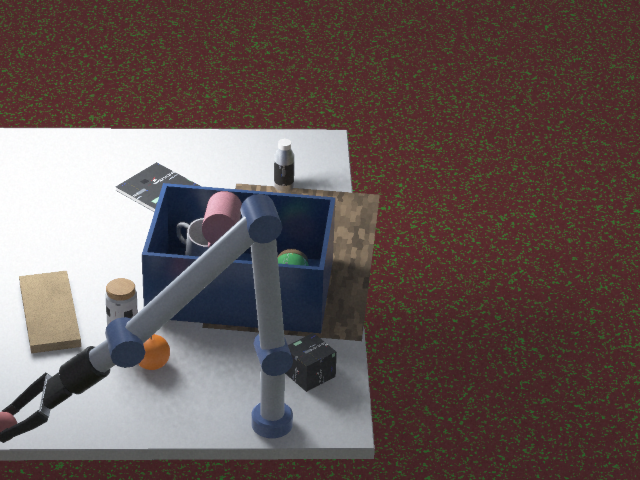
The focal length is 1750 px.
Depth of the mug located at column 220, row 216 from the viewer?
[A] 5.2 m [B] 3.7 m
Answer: [B] 3.7 m
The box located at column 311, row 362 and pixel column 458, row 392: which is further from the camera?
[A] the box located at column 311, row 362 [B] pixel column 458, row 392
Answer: [B] pixel column 458, row 392
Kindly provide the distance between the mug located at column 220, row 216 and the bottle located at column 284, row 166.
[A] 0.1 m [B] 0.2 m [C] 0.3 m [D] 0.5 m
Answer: [D] 0.5 m
